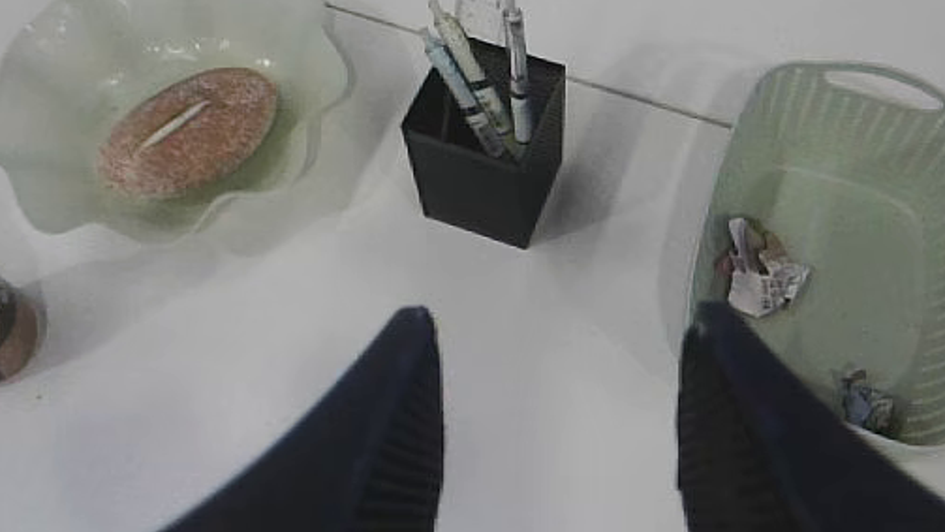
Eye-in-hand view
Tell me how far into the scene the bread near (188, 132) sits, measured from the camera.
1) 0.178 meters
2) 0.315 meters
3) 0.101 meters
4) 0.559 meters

4

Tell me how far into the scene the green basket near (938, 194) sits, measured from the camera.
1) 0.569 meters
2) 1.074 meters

1

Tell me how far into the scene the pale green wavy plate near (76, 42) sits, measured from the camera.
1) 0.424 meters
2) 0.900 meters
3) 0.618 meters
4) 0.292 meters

3

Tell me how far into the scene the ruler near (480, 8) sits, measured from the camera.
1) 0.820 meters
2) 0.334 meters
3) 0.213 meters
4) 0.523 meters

4

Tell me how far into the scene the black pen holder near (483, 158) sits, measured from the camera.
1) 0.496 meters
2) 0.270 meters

1

